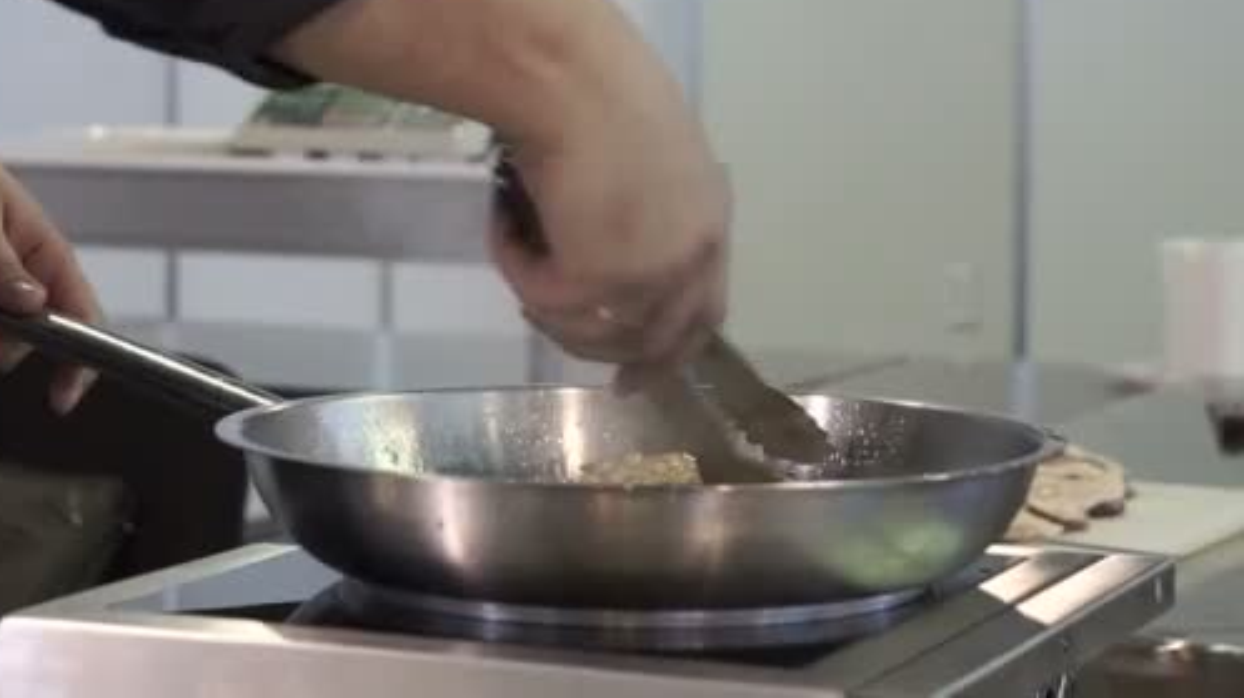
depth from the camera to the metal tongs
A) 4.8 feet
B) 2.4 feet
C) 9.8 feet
A

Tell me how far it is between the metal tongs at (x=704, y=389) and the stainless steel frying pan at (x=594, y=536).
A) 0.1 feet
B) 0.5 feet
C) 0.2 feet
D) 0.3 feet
B

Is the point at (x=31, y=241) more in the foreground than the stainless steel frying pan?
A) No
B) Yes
A

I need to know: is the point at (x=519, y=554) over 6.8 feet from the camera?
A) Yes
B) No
B

